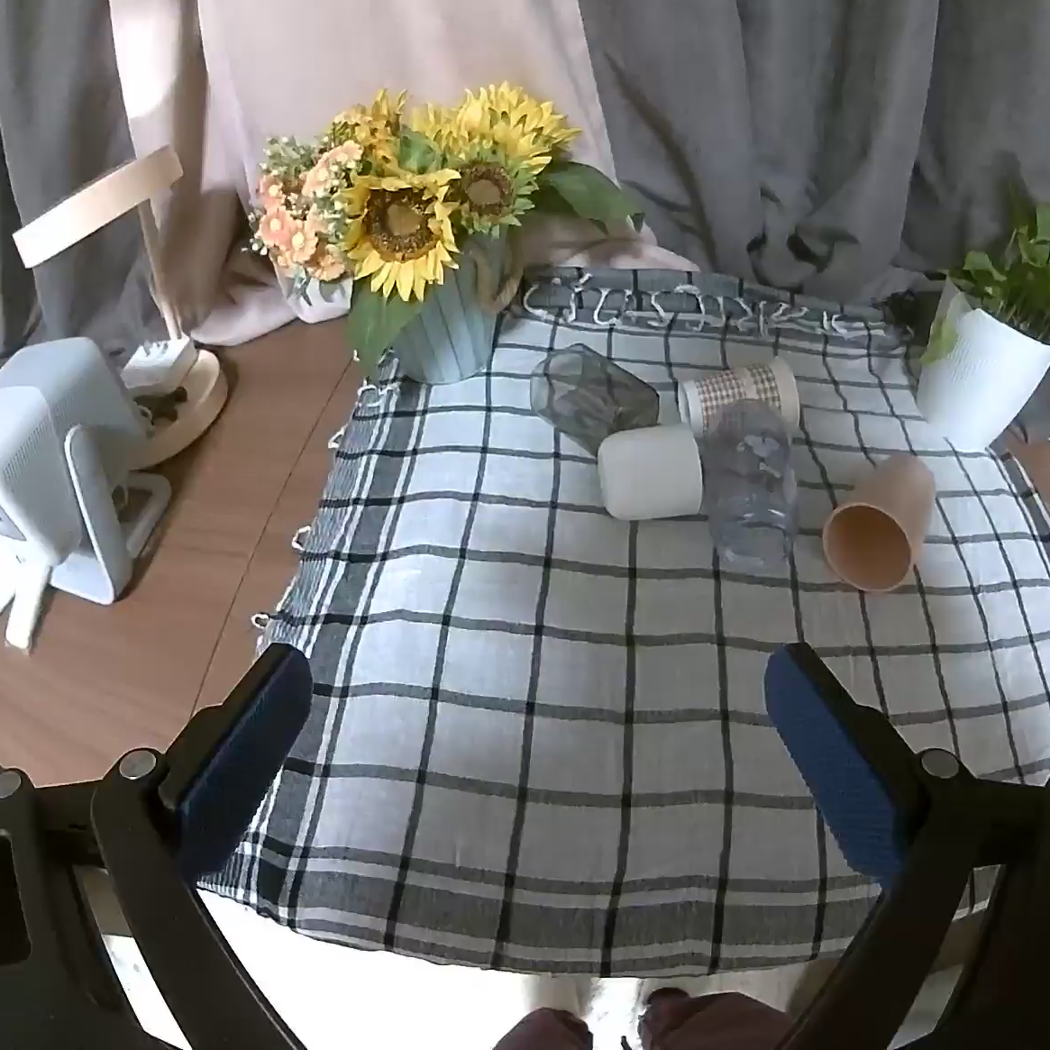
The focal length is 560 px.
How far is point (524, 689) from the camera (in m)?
0.325
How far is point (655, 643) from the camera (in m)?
0.342
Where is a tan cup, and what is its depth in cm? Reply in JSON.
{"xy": [877, 531], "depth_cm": 37.1}
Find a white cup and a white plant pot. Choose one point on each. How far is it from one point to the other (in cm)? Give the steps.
White cup: pixel (652, 474), depth ≈ 37.1 cm
White plant pot: pixel (992, 368), depth ≈ 37.8 cm
Gap across the image ≈ 36.2 cm
Depth gap = 37.8 − 37.1 = 0.7 cm
Distance = √(gap across the image² + depth gap²) = √(36.2² + 0.7²) = 36.2 cm
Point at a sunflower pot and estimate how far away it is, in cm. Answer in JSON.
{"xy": [446, 343], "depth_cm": 49.0}
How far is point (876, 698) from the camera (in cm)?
30.1
